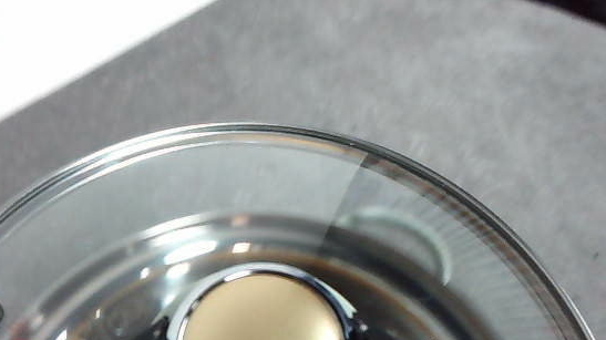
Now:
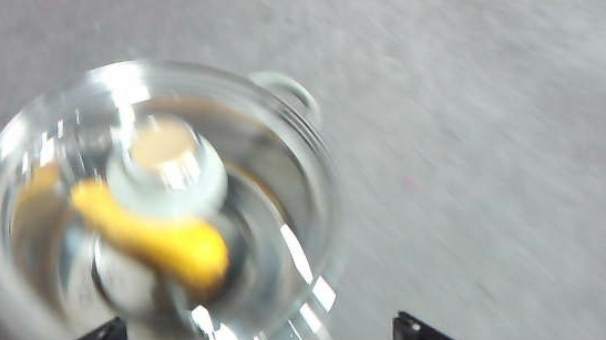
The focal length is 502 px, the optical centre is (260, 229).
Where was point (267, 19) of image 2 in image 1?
[329, 127]
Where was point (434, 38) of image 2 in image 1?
[533, 134]
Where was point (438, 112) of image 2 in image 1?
[564, 225]
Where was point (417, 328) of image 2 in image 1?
on the gripper
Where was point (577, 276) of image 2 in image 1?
out of view
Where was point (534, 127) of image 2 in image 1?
out of view
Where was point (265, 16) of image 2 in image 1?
[325, 124]
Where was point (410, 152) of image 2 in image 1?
hidden
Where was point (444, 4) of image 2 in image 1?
[534, 95]
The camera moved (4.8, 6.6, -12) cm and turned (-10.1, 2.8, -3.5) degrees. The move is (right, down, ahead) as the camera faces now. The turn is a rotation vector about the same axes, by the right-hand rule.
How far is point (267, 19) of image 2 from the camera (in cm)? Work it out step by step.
Match in image 1: (329, 127)
Lens distortion: small
With the camera's turn undone = (329, 127) rotated by (10.1, -2.8, 3.5) degrees = (316, 35)
Shift in x = 316 − 267 = 49 px
Pixels from centre = 316 − 260 = 56 px
Depth = (focal length × move right − pixels from centre × move ahead) ÷ shift = (502 × 4.8 − 56 × (-12)) ÷ 49 = (2409.6 − (-672)) ÷ 49 = 3081.6 ÷ 49 = 62.9 cm
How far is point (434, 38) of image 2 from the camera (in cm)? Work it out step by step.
Match in image 1: (533, 134)
Lens distortion: small
With the camera's turn undone = (533, 134) rotated by (10.1, -2.8, 3.5) degrees = (522, 59)
Shift in x = 522 − 434 = 88 px
Pixels from centre = 522 − 260 = 262 px
Depth = (focal length × move right − pixels from centre × move ahead) ÷ shift = (502 × 4.8 − 262 × (-12)) ÷ 88 = (2409.6 − (-3144)) ÷ 88 = 5553.6 ÷ 88 = 63.1 cm
